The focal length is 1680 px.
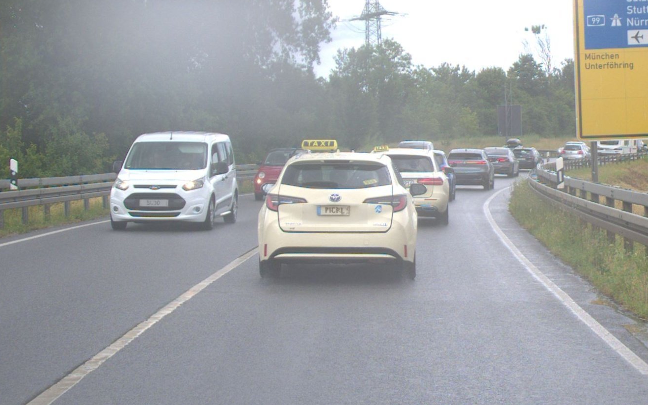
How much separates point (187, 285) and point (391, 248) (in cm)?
220

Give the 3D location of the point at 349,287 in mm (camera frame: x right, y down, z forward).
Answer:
(271, 899, 17982)

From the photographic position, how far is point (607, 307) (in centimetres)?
1578

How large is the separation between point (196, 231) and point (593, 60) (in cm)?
1356

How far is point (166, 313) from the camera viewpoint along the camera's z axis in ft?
49.3

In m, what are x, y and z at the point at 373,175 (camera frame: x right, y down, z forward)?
(0.54, -0.29, 18.38)

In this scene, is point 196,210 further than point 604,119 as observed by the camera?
No

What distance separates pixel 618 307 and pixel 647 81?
75.8 ft

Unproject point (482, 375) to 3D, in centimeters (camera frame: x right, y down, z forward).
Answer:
(107, 116, 1133)

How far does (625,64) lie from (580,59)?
103 cm

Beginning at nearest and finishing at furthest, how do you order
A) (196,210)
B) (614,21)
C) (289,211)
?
(289,211) → (196,210) → (614,21)

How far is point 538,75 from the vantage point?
1515 inches

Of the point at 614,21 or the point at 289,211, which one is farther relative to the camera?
the point at 614,21

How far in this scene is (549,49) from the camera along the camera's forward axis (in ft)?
126

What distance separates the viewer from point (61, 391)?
10446 millimetres

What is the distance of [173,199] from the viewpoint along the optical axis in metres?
30.1

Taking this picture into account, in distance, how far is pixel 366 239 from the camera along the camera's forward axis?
17813 millimetres

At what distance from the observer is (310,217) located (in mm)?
17828

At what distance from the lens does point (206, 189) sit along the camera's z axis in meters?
30.1

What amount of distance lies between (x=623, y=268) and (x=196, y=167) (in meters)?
13.3

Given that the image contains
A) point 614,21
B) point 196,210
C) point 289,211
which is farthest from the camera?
point 614,21

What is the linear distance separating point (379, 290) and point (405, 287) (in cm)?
67
